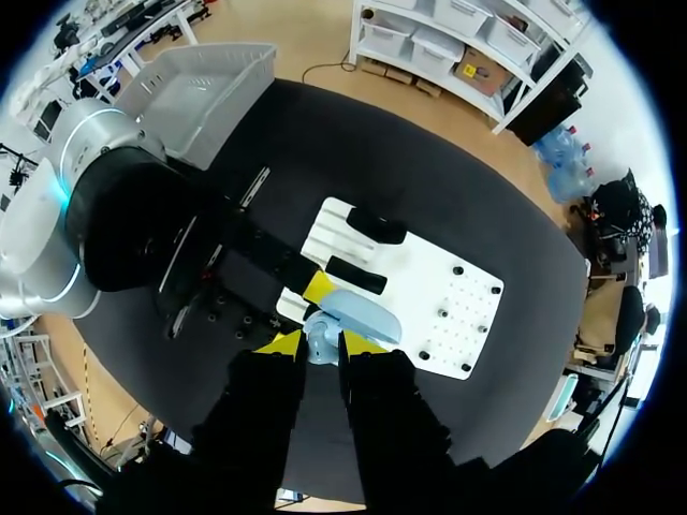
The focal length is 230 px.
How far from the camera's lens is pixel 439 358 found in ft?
0.841

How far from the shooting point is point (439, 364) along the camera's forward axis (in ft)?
0.837

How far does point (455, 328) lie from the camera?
10.31 inches

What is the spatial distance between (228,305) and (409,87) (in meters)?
1.685

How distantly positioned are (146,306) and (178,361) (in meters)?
0.098

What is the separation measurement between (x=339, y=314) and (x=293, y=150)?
26.1 cm

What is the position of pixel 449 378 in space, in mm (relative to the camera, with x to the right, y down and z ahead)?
(173, 186, 258)

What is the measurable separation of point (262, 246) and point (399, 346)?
0.219 meters

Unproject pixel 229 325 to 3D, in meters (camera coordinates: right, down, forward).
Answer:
(-0.063, 0.047, 0.127)

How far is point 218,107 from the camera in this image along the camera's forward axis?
22.9cm

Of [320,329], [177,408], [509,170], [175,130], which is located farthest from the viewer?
[509,170]

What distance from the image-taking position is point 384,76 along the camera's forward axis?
120.6 centimetres

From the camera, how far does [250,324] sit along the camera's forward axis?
0.419 ft

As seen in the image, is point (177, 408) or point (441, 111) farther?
point (441, 111)

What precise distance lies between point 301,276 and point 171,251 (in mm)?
80

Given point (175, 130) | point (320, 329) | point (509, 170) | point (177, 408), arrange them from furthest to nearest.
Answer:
point (509, 170), point (175, 130), point (177, 408), point (320, 329)

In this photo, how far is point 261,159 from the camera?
29.7 cm

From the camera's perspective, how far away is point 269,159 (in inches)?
11.69

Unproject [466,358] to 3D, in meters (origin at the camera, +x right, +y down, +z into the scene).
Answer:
(0.195, 0.156, 0.255)

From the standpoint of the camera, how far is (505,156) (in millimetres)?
1134

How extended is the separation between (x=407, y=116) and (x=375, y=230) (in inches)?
50.49

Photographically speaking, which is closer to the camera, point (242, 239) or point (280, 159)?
point (242, 239)

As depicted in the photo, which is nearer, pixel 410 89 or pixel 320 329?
pixel 320 329
